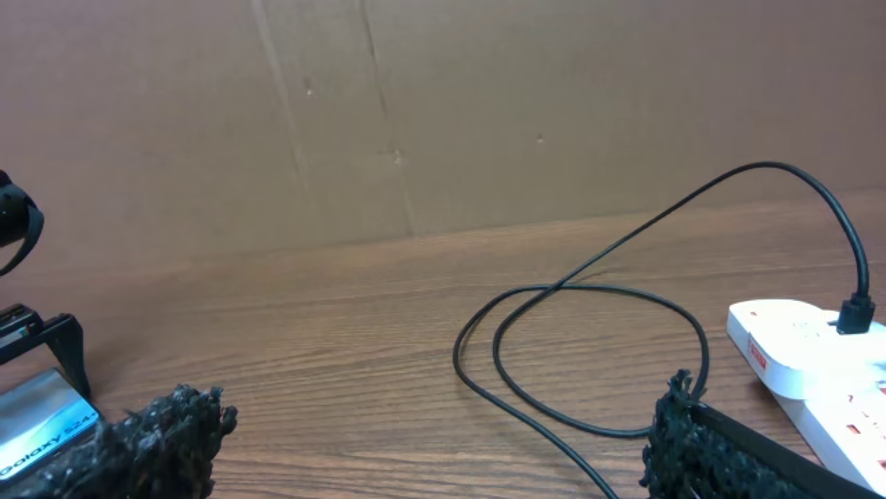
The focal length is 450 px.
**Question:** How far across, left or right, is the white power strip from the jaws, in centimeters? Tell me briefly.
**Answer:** 21.4 centimeters to the right, roughly.

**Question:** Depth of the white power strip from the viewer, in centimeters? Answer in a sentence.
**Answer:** I'd say 25.1 centimeters.

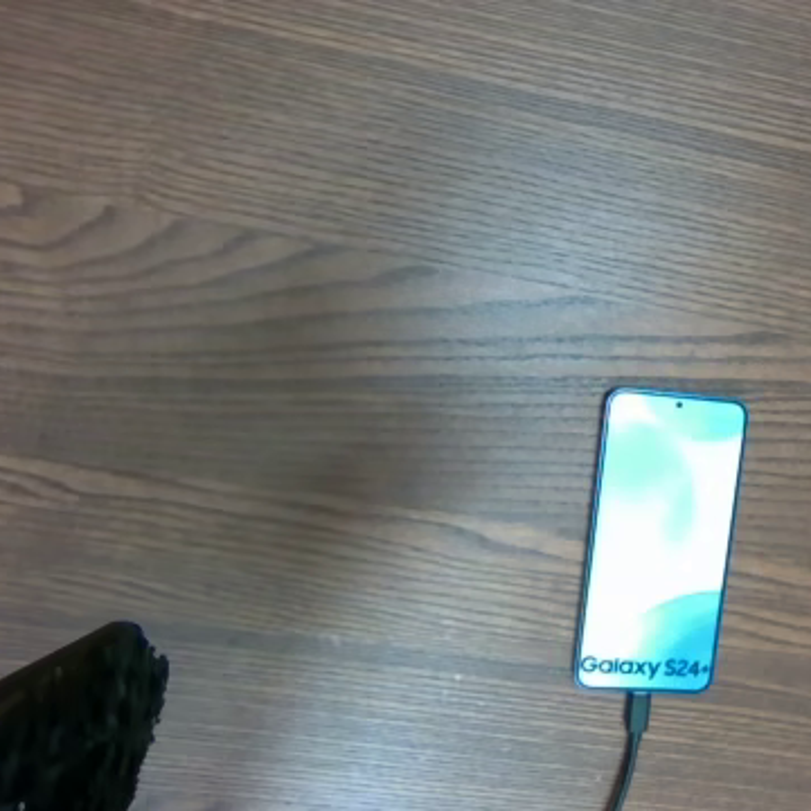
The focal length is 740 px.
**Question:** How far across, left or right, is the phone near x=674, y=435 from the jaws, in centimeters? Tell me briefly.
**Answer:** 8.2 centimeters to the right, roughly.

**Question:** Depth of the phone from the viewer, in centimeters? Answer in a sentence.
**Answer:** I'd say 37.4 centimeters.

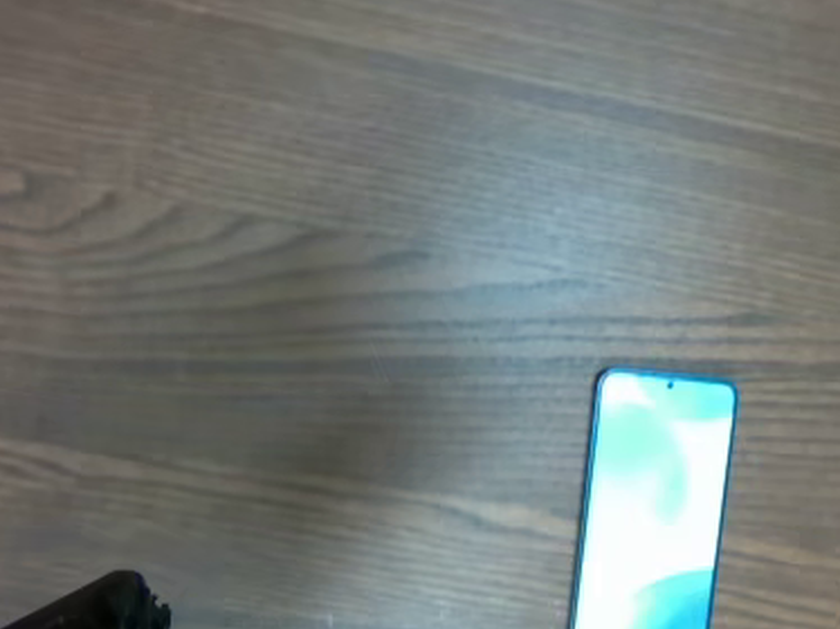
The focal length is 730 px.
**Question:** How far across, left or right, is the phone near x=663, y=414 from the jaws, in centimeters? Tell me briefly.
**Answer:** 7.7 centimeters to the right, roughly.

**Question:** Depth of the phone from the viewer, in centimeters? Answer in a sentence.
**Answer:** I'd say 37.7 centimeters.

